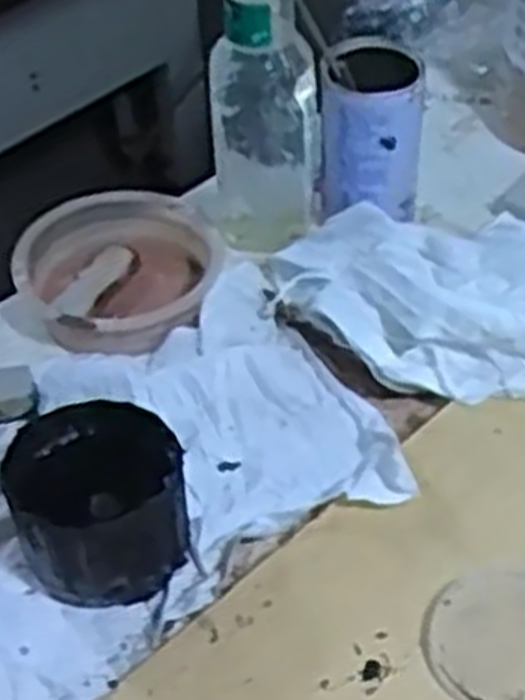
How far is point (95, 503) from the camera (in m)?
0.551
